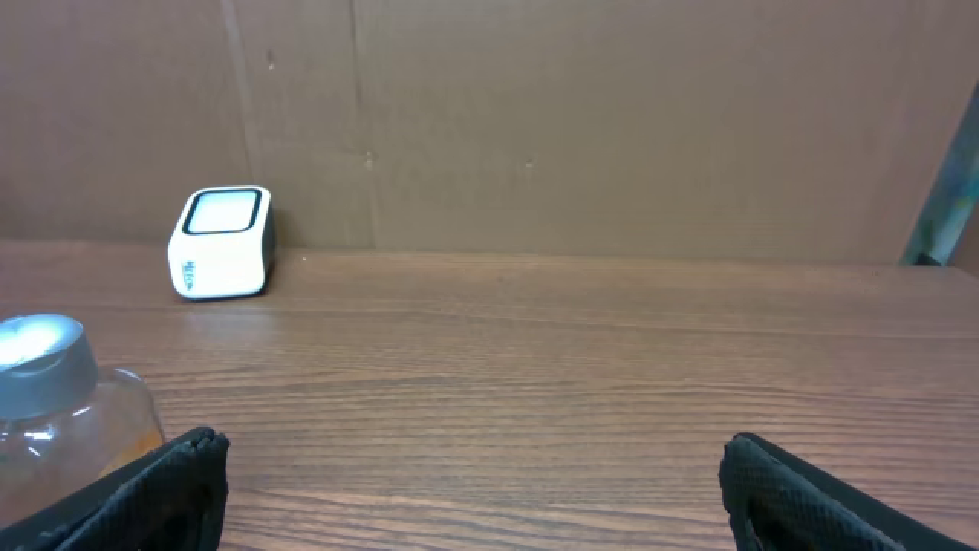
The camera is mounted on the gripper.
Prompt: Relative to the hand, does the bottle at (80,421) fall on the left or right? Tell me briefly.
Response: Left for the bottle at (80,421).

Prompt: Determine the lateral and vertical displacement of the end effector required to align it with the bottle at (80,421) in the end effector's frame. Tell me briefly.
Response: Go 14.5 centimetres to the left and 5.0 centimetres down.

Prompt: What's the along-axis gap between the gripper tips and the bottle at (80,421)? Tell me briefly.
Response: Looks like 6.4 centimetres.

